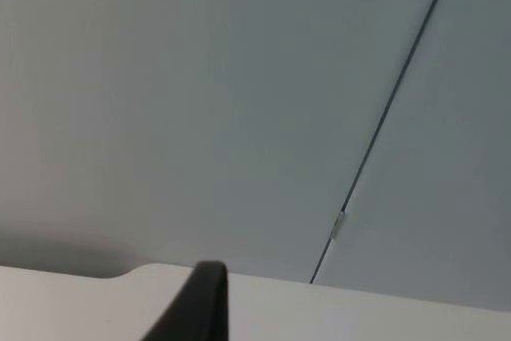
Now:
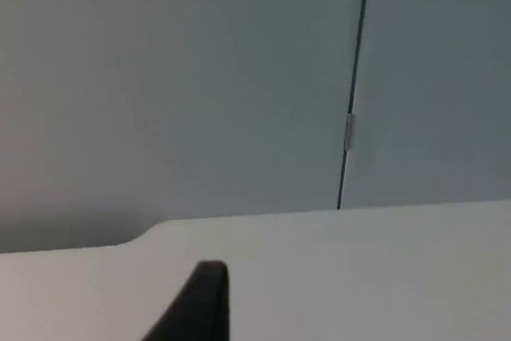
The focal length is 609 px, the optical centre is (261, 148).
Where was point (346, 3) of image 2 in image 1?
[362, 128]
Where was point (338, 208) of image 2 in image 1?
[311, 282]
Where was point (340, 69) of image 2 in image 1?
[343, 176]
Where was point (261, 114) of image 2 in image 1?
[263, 196]
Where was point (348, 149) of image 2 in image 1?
[332, 239]
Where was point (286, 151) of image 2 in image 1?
[277, 229]
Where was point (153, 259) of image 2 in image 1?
[135, 300]
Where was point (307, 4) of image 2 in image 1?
[328, 122]
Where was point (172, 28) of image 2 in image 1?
[205, 116]
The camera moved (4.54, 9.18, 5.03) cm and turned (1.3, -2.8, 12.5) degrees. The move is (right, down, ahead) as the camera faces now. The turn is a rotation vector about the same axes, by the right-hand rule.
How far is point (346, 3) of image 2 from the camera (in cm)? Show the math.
Same point in image 1: (362, 128)
Lens distortion: small
Corrected for the turn = (362, 128) rotated by (-1.3, 2.8, -12.5) degrees = (387, 117)
Shift in y = 117 − 3 = 114 px
Pixels from centre = 117 − 148 = -31 px
Depth = (focal length × move down − pixels from centre × move ahead) / shift = (609 × 9.18 − (-31) × 5.03) / 114 = (5590.62 − (-155.93)) / 114 = 5746.55 / 114 = 50.4 cm
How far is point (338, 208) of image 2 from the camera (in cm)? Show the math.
Same point in image 1: (311, 282)
Lens distortion: small
Corrected for the turn = (311, 282) rotated by (-1.3, 2.8, -12.5) degrees = (371, 280)
Shift in y = 280 − 208 = 72 px
Pixels from centre = 280 − 148 = 132 px
Depth = (focal length × move down − pixels from centre × move ahead) / shift = (609 × 9.18 − 132 × 5.03) / 72 = (5590.62 − 663.96) / 72 = 4926.66 / 72 = 68.4 cm
